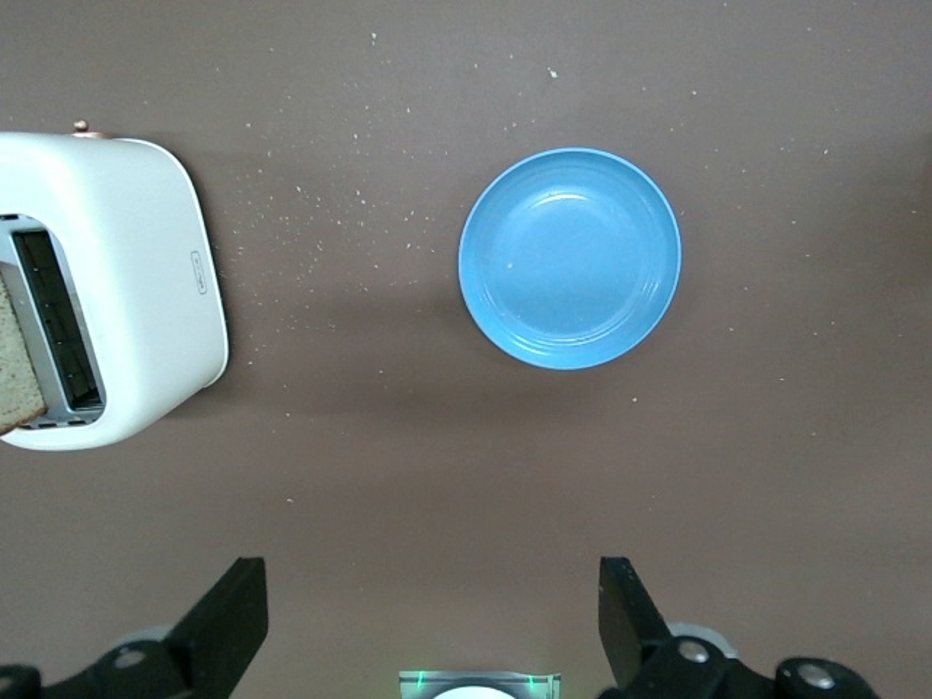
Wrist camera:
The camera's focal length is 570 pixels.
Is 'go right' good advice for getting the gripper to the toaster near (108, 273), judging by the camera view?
no
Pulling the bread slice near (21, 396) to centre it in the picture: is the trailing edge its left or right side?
left
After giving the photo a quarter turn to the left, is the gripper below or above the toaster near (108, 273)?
above
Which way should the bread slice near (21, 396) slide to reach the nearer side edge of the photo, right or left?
left
